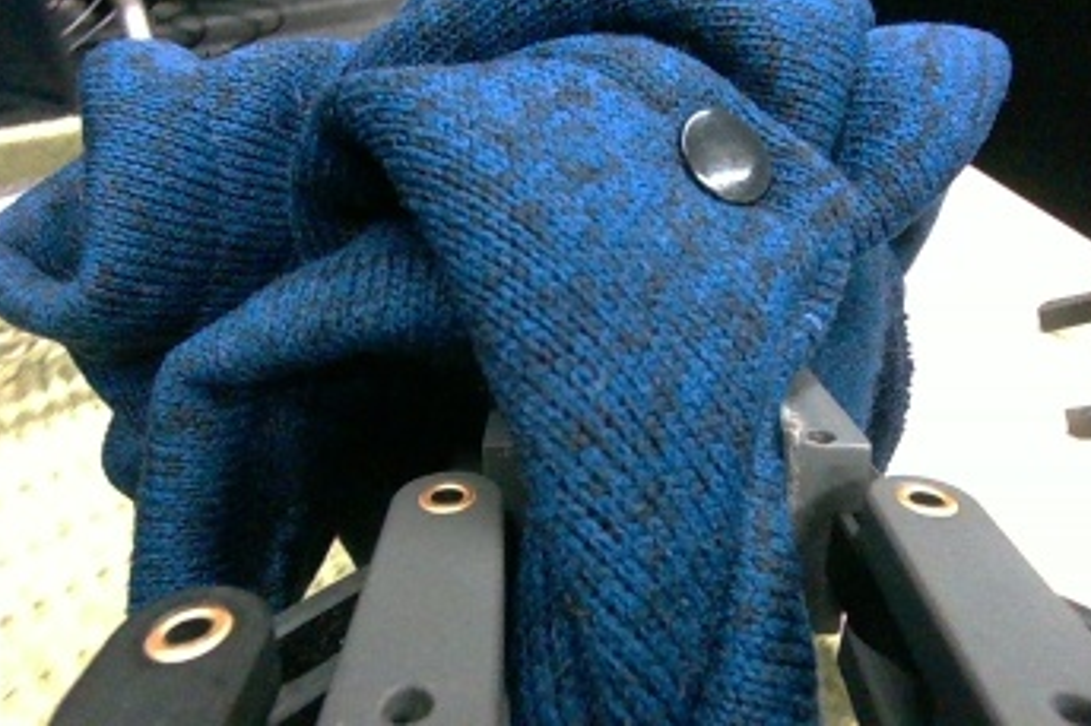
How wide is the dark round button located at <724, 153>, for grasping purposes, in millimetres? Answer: About 11mm.
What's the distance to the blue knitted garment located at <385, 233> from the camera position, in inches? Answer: About 3.2in.
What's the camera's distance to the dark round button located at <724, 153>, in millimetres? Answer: About 72mm.
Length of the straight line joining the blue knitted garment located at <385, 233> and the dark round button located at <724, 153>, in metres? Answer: About 0.039m.
